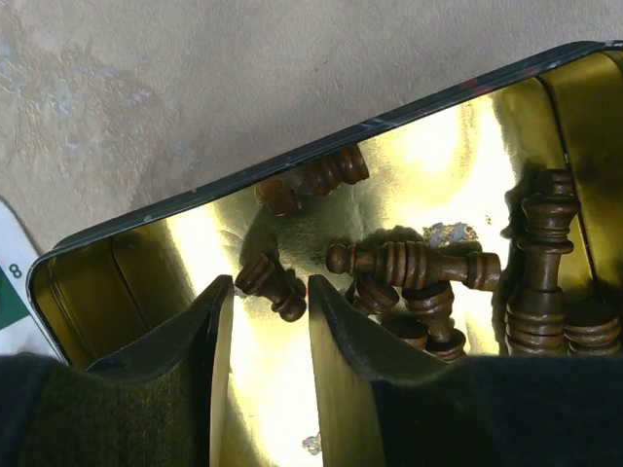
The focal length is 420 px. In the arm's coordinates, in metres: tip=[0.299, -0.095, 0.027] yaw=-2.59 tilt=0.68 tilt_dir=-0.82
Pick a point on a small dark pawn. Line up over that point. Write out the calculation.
Small dark pawn: at (262, 281)
Spot straight below the gripper: (273, 276)
Error right in the image ≈ -0.004 m
Error up in the image ≈ -0.002 m
Image right, in the arm's axes = (cos(yaw), sin(yaw)) = (cos(-2.59), sin(-2.59)) = (-0.852, -0.524)
Image up, in the arm's axes = (-sin(yaw), cos(yaw)) = (0.524, -0.852)
Move = error right × image right + error up × image up = -0.004 × (-0.852, -0.524) + (-0.002) × (0.524, -0.852) = (0.002, 0.004) m
Target = tip + move = (0.299, -0.095) + (0.002, 0.004) = (0.301, -0.091) m
Distance to move = √(0.002² + 0.004²) = 0.004 m
Lined up to begin with (within 0.02 m)? 0.004 < 0.02, so yes
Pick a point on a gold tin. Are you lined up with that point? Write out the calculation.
Gold tin: at (571, 109)
Spot straight below the gripper: (273, 276)
Error right in the image ≈ 0.094 m
Error up in the image ≈ 0.059 m
Image right, in the arm's axes = (cos(yaw), sin(yaw)) = (cos(-2.59), sin(-2.59)) = (-0.852, -0.524)
Image up, in the arm's axes = (-sin(yaw), cos(yaw)) = (0.524, -0.852)
Move = error right × image right + error up × image up = 0.094 × (-0.852, -0.524) + 0.059 × (0.524, -0.852) = (-0.049, -0.100) m
Target = tip + move = (0.299, -0.095) + (-0.049, -0.100) = (0.250, -0.195) m
Distance to move = √((-0.049)² + (-0.100)²) = 0.111 m
Lined up (within 0.02 m)? 0.111 ≥ 0.02, so no
